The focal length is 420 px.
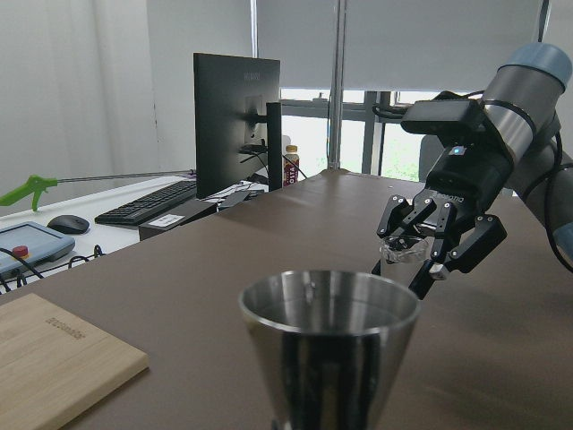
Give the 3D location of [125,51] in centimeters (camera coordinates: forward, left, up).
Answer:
(227.2, 88.0, 90.6)

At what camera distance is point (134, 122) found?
2384mm

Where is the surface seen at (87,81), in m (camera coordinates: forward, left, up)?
(2.365, 1.136, 0.775)

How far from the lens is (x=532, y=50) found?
0.48 m

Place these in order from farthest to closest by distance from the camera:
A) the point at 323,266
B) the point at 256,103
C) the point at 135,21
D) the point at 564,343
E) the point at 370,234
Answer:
the point at 135,21 > the point at 256,103 > the point at 370,234 > the point at 323,266 > the point at 564,343

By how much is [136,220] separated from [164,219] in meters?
0.16

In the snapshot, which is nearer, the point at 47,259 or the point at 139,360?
the point at 139,360

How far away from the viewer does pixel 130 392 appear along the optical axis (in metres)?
0.42

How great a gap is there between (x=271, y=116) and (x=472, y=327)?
2.498 feet

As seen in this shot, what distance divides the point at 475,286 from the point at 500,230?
26.3cm

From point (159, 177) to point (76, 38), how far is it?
1176 mm

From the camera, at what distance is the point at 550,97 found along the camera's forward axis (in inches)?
18.37

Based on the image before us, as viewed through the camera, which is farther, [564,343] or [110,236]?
[110,236]

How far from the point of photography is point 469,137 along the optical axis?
0.45 meters

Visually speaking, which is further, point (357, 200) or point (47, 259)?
point (357, 200)

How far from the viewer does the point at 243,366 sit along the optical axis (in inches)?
18.33

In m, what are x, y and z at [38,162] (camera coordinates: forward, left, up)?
(2.479, 1.485, 0.327)

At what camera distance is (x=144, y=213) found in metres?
1.18

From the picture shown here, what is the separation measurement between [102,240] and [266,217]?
0.43 metres

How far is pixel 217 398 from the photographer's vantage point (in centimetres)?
42.0

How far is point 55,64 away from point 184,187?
1.65 meters

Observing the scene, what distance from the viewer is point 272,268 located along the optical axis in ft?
2.30

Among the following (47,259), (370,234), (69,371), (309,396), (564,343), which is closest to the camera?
(309,396)
